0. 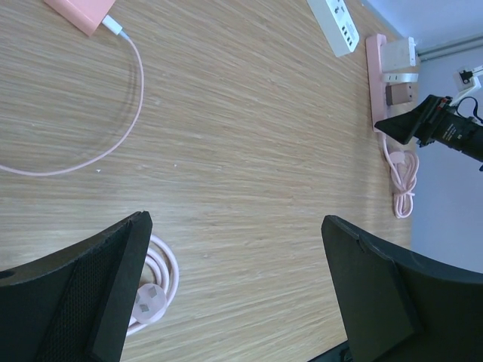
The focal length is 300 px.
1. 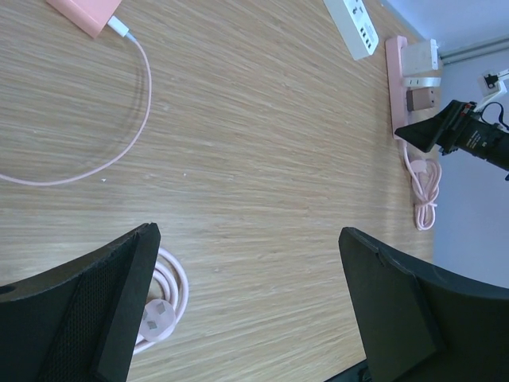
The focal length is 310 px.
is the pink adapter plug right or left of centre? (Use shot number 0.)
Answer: Left
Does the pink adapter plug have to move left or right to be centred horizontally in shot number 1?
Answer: Right
